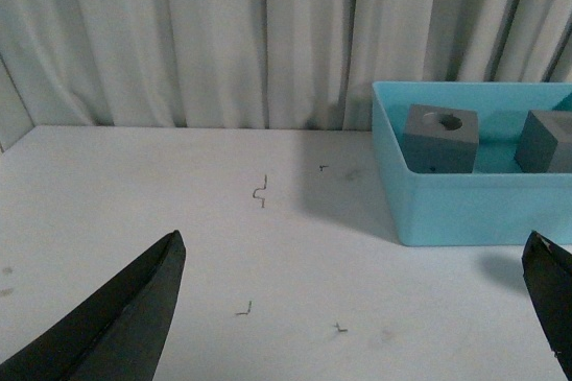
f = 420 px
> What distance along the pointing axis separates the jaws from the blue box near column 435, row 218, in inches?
About 10.3 inches.
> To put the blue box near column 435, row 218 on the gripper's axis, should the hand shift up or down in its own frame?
Down.
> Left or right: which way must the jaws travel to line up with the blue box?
Right.
